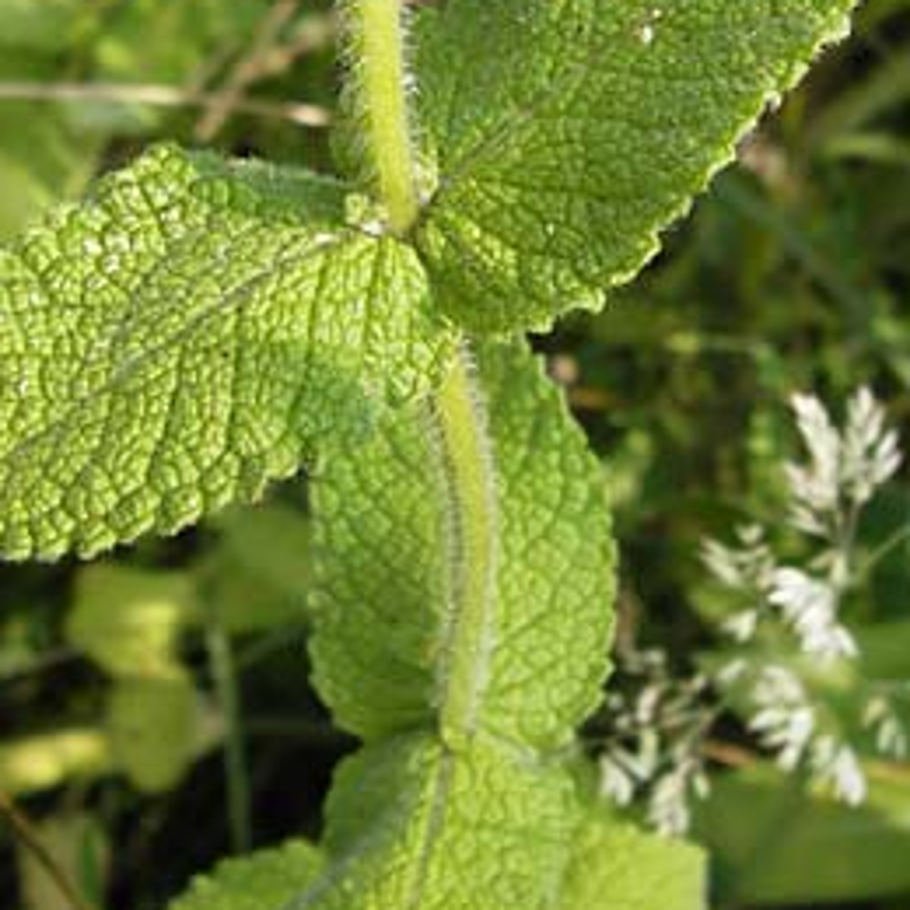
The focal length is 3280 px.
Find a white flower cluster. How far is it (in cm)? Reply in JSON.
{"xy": [656, 740], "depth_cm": 24.9}
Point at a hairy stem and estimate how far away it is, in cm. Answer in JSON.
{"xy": [467, 547], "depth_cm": 20.8}
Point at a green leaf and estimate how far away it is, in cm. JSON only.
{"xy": [152, 358], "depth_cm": 18.5}
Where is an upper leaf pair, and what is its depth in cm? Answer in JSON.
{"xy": [341, 306], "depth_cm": 18.7}
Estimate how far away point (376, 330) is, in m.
0.187
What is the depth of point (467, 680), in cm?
21.8
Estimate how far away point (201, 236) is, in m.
0.187
